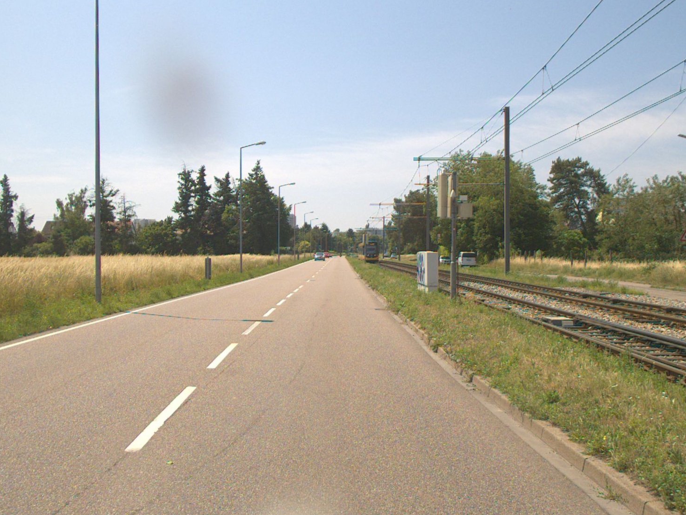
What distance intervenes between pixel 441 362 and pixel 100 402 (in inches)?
211

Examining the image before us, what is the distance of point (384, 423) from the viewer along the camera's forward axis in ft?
23.3

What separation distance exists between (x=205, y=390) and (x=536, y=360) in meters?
3.98

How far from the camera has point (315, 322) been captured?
58.0 ft

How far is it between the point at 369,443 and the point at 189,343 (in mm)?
7430

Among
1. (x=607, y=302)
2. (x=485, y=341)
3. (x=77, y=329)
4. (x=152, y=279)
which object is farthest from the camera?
(x=152, y=279)

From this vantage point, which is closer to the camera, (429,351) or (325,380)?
(325,380)

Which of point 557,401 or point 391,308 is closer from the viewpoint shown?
point 557,401

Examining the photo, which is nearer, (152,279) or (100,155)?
(100,155)

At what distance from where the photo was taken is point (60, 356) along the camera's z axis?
36.7 feet

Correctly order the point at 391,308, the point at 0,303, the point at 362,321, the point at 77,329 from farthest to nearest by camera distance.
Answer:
the point at 391,308
the point at 362,321
the point at 0,303
the point at 77,329

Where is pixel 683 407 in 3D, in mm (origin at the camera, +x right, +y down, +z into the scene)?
(2920, 1224, 6578)

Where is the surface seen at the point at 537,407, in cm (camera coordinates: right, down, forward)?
(184, 135, 721)

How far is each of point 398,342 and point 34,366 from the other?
252 inches

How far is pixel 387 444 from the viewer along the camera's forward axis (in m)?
6.30

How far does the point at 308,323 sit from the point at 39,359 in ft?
24.1

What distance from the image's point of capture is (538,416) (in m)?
7.02

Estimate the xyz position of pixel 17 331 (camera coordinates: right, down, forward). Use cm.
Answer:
(-605, 131, 1388)

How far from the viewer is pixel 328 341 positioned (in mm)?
13770

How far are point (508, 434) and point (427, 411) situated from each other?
1.06 meters

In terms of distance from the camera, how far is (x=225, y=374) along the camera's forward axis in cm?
974

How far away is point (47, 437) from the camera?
20.5 ft

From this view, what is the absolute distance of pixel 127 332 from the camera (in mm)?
14639
